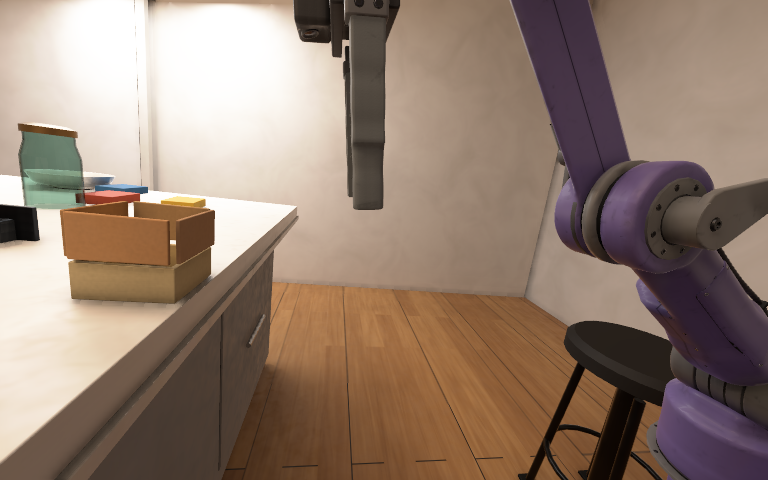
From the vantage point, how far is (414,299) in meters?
2.877

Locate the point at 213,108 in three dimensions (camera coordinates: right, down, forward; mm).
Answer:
(-1410, -1087, 2463)

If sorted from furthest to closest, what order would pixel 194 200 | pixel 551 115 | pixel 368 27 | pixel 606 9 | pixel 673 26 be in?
pixel 606 9 > pixel 673 26 > pixel 194 200 > pixel 551 115 > pixel 368 27

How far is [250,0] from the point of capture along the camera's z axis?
2340 millimetres

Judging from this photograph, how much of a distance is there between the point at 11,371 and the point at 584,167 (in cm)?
53.5

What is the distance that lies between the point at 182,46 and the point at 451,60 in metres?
2.211

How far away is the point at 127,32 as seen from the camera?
7.223ft

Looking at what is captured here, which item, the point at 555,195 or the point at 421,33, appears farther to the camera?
the point at 555,195

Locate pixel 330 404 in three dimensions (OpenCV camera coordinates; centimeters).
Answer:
(-26.0, 79.8, 144.6)

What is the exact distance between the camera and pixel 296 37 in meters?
2.443

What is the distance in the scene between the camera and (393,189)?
283.9cm

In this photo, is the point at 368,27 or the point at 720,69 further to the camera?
the point at 720,69

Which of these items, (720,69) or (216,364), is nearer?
(216,364)

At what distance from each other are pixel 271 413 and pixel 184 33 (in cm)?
278.8

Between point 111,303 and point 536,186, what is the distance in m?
3.352

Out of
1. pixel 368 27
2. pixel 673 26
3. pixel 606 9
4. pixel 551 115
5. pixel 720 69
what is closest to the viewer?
pixel 368 27

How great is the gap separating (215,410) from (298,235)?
2022 millimetres

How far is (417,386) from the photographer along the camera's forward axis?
5.425 ft

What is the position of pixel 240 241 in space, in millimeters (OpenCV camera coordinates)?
(-360, 4, 747)

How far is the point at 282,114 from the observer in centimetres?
255.2

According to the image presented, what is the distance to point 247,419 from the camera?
1303mm

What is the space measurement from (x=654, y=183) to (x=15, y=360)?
0.565 m

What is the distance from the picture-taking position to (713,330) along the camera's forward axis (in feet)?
1.031
